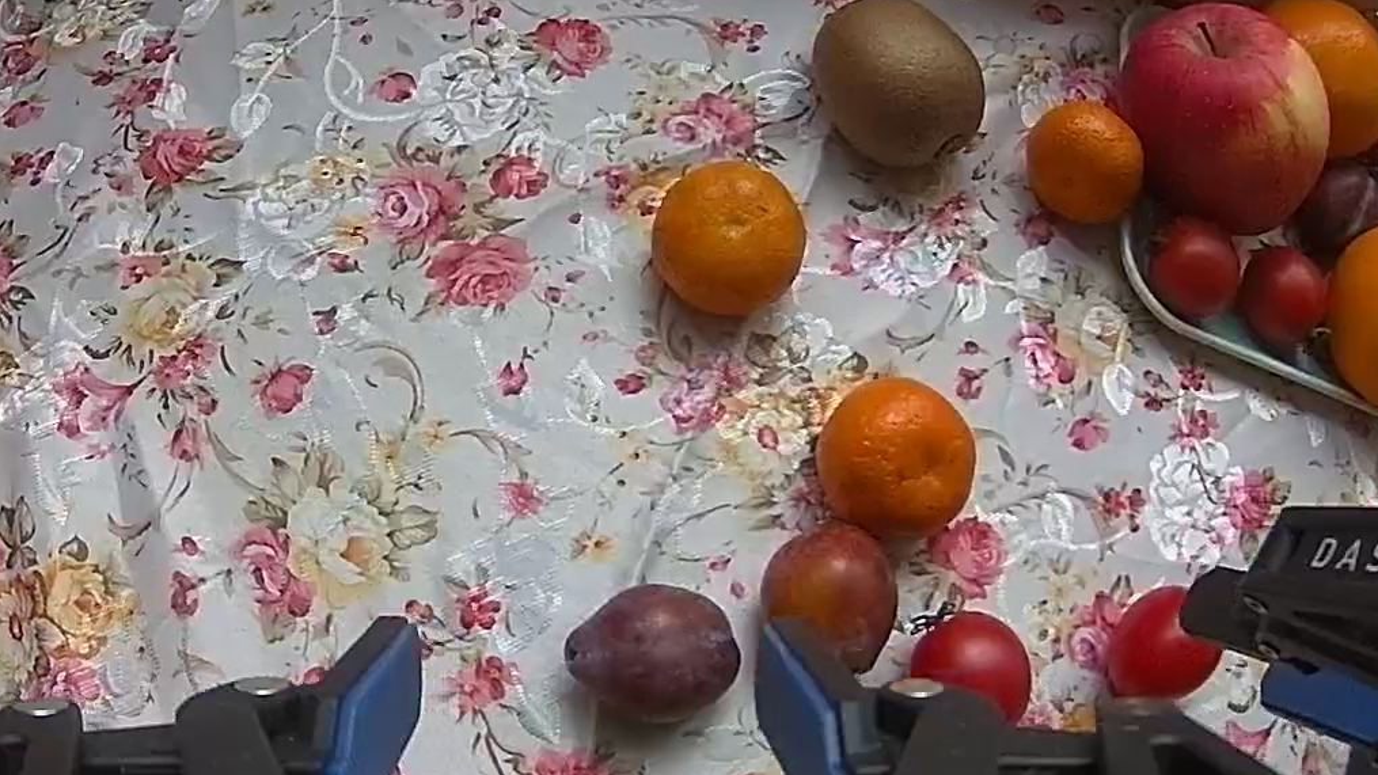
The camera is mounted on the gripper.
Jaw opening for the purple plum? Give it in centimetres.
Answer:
Around 3.9 centimeters across.
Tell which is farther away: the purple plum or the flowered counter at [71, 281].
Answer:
The more distant is the flowered counter.
